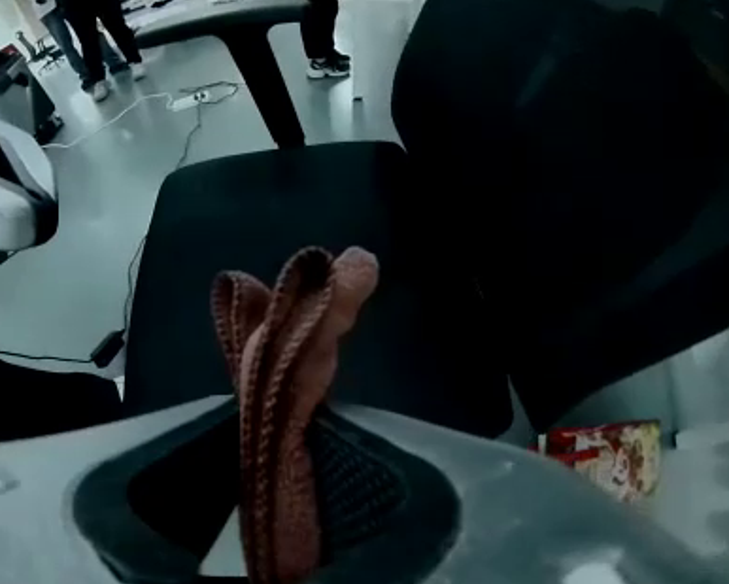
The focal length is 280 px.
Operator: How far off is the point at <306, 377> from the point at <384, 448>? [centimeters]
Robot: about 3.1 cm
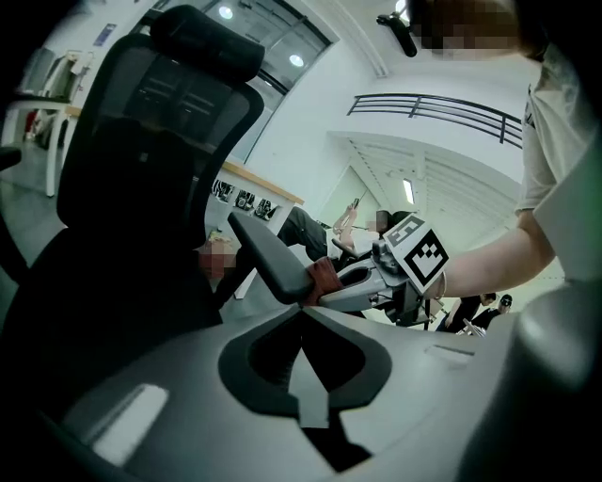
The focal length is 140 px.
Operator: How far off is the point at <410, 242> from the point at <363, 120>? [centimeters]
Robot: about 325.0 cm
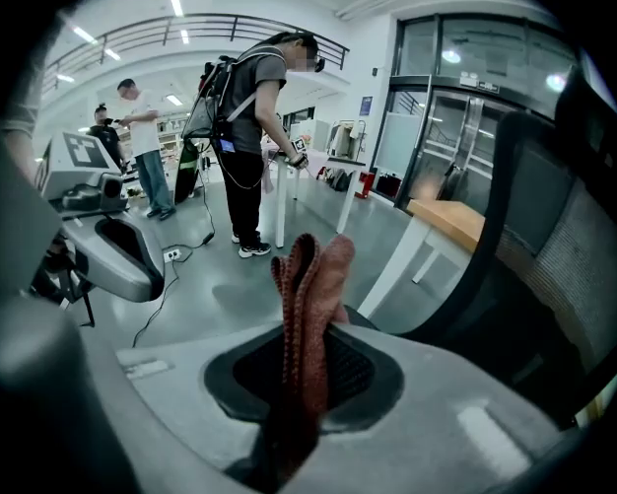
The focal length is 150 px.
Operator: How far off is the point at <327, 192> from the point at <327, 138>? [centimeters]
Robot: about 195.8 cm
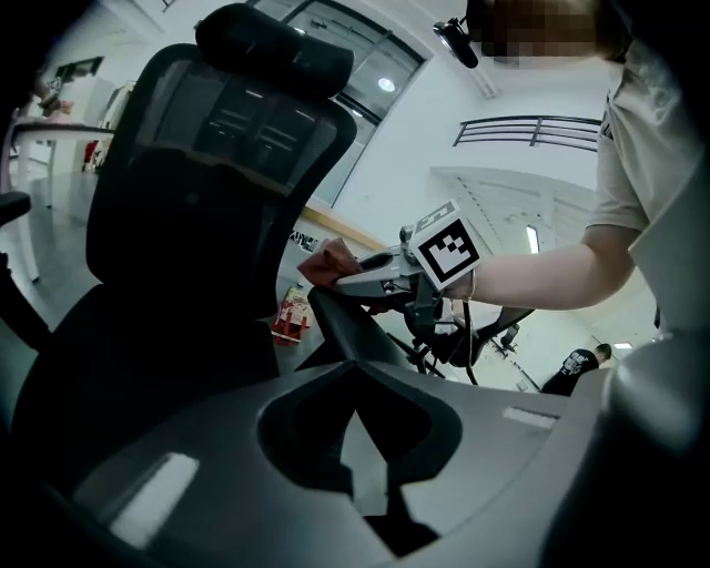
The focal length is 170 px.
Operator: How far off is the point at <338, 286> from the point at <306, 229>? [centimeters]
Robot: about 22.4 cm
